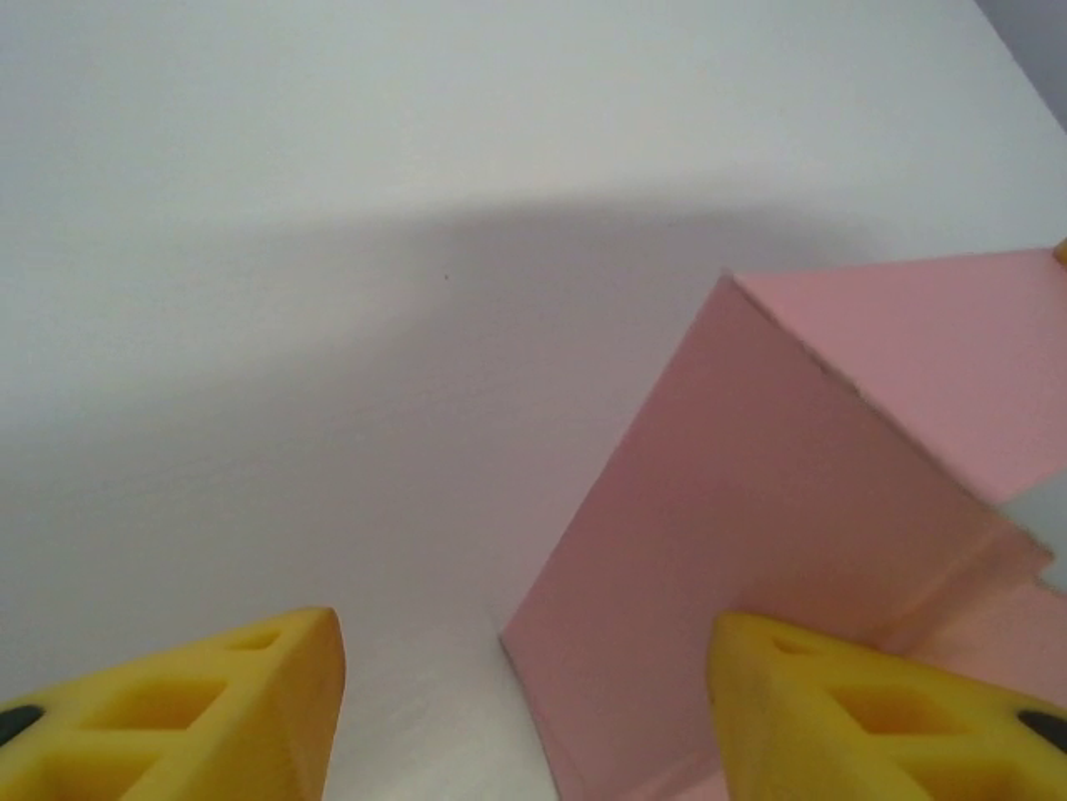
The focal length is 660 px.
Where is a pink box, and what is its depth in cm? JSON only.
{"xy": [821, 458], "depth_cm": 7.4}
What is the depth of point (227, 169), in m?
0.160
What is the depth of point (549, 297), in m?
0.195
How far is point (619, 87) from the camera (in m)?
0.255
